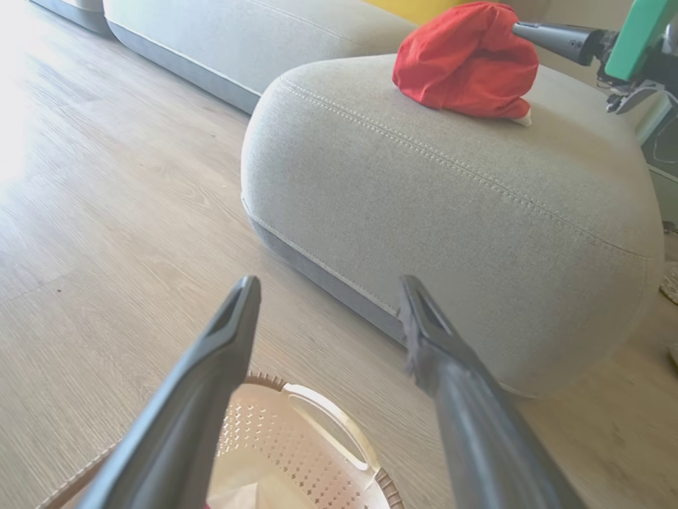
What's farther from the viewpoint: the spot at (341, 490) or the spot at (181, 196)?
the spot at (181, 196)
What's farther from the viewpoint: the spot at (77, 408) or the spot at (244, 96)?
the spot at (244, 96)
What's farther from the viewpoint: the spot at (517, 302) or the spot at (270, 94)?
the spot at (270, 94)
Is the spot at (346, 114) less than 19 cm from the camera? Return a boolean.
false
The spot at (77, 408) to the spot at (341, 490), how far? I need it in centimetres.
33.6 cm
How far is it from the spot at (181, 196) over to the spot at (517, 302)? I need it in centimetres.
69.0 cm
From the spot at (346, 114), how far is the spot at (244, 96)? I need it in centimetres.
74.3 cm
